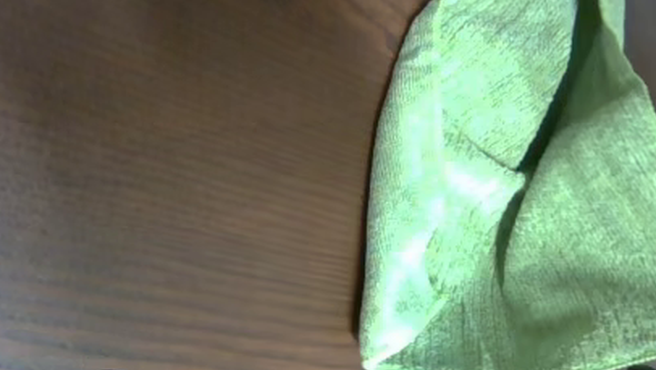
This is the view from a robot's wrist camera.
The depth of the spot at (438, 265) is 298 mm.
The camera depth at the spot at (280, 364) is 255 mm.
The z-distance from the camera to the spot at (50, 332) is 201 mm.
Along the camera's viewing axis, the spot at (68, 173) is 203 mm out.
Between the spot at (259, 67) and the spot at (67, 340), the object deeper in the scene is the spot at (259, 67).
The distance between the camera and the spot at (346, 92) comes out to 270 mm.
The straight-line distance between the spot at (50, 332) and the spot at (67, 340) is 7 mm.
